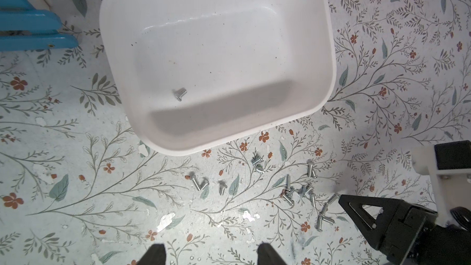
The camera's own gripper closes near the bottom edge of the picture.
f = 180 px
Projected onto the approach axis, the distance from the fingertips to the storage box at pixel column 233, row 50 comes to 21.1 cm.
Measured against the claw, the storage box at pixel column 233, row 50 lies right.
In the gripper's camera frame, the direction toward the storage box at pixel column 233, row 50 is up.
